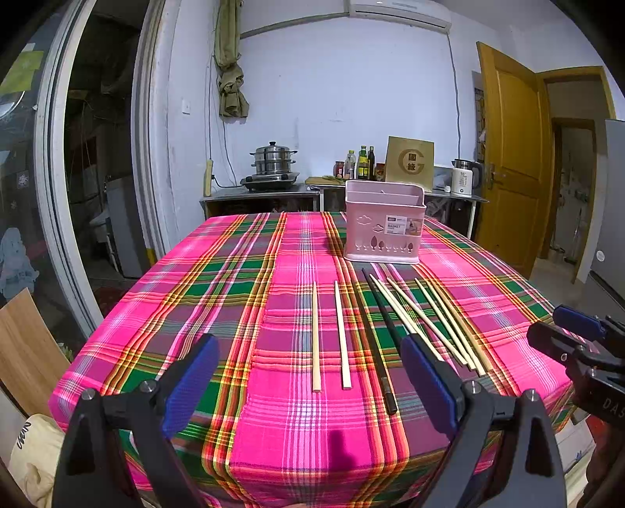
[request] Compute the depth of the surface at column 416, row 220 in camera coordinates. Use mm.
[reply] I'd estimate 389 millimetres.
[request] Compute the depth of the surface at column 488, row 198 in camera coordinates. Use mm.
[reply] I'd estimate 1256 millimetres.
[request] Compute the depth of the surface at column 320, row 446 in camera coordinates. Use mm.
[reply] I'd estimate 145 millimetres.
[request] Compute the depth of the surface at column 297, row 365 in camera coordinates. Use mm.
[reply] I'd estimate 223 millimetres.
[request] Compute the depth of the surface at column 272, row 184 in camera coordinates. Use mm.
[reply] I'd estimate 1338 millimetres.
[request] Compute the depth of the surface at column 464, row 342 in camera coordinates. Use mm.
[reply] I'd estimate 228 millimetres.
